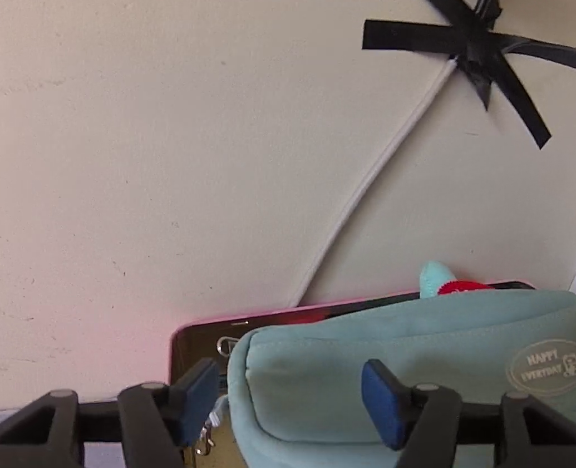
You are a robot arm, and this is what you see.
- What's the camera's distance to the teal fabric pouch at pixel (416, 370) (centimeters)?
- 15.2 centimeters.
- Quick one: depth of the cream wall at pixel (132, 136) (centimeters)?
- 21.7 centimeters.
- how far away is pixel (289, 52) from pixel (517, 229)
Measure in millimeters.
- They're about 264 millimeters apart.
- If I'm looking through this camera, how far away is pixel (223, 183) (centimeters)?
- Roughly 24.7 centimeters from the viewpoint.
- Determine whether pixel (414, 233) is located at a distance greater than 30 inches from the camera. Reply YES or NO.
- NO
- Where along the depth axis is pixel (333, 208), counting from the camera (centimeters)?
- Close to 27.8 centimeters.
